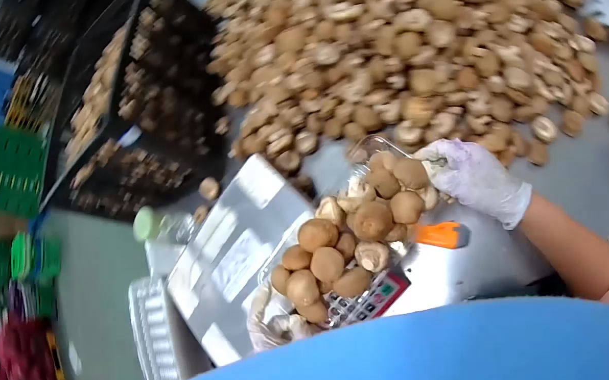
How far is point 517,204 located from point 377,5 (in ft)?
1.083

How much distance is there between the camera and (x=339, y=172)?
0.531 metres

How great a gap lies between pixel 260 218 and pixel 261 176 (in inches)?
2.50

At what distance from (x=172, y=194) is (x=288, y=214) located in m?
0.371

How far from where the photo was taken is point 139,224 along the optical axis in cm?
55.0

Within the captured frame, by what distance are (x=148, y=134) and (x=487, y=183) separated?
1.708ft

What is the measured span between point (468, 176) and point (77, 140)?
0.776 metres

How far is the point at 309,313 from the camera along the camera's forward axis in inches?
13.75

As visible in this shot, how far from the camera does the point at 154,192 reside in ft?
2.158

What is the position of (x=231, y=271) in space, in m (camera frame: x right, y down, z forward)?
(-0.113, 0.121, 0.456)

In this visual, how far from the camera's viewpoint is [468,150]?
301mm

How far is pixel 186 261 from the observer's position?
0.504 metres

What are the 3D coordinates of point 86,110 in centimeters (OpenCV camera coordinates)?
(-51.9, -20.1, 59.5)

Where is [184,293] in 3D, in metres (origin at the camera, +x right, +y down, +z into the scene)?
(-0.209, 0.169, 0.490)

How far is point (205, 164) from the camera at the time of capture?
0.661 m

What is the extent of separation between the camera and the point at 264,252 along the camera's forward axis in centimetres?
43.7

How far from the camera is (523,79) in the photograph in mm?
351

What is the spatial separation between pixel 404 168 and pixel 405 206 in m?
0.043
